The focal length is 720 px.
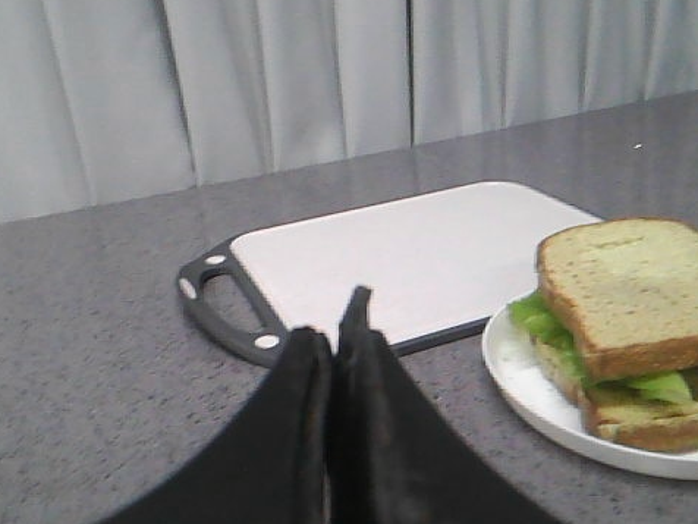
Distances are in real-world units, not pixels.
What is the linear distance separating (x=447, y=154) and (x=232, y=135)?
25.6cm

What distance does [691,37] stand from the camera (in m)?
1.02

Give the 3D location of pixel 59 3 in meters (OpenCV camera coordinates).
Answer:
(-0.279, -0.249, 0.682)

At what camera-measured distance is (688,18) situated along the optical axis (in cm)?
101.0

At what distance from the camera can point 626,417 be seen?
1.161 ft

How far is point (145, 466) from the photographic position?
1.274 ft

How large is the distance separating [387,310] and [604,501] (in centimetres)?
20.3

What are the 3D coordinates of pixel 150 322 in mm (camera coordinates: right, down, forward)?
(-145, 44, 530)

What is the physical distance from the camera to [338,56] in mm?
834

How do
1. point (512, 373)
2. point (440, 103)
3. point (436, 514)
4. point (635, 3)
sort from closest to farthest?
point (436, 514)
point (512, 373)
point (440, 103)
point (635, 3)

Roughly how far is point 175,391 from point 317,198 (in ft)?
1.12

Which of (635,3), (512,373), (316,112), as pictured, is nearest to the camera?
(512,373)

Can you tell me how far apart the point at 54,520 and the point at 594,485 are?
10.18 inches

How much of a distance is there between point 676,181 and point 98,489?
0.60 m

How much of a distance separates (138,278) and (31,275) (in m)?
0.10

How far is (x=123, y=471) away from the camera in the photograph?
0.39 metres

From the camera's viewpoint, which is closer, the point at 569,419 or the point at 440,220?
the point at 569,419

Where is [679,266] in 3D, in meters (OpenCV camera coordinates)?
(0.184, 0.002, 0.406)

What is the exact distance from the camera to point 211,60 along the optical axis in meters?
0.76

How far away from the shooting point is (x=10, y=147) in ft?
2.38

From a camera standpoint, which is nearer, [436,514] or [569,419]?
[436,514]

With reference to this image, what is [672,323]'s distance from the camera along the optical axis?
0.36 metres

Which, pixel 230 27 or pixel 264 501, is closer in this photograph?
pixel 264 501
